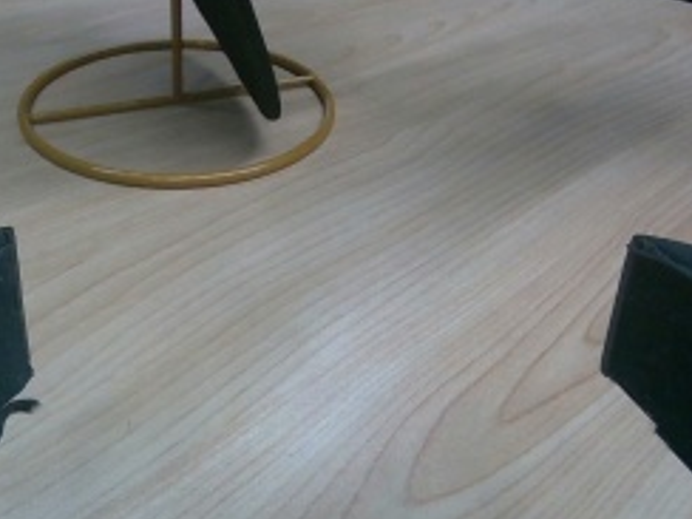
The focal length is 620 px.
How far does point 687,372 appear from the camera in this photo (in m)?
0.082

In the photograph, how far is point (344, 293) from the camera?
217 millimetres

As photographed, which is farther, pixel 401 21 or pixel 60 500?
pixel 401 21

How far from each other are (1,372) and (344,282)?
150 mm

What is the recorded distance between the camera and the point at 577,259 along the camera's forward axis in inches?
9.81

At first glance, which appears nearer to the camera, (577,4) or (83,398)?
(83,398)

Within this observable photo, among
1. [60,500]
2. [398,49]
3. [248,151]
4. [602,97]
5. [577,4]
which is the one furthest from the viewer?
[577,4]

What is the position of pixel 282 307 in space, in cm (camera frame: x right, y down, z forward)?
(-2.2, 1.6, 20.7)

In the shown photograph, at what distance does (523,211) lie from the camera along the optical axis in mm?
270

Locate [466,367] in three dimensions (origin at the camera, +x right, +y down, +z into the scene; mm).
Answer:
(36, 33, 199)

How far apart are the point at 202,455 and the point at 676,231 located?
21.5 centimetres

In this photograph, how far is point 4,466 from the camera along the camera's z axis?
149 millimetres

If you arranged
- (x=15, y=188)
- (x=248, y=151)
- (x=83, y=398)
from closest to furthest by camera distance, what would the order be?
(x=83, y=398)
(x=15, y=188)
(x=248, y=151)

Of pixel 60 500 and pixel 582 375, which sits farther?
pixel 582 375

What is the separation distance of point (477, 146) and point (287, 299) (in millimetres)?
147

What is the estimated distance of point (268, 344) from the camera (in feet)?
0.635

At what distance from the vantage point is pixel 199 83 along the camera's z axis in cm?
33.0

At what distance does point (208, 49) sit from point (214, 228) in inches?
7.12

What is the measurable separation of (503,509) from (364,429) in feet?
0.129

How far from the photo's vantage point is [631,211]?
0.280 meters

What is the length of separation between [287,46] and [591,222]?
0.706 ft

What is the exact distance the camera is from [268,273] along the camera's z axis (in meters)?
0.219

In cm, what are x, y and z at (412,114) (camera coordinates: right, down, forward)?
(3.4, -7.6, 33.0)
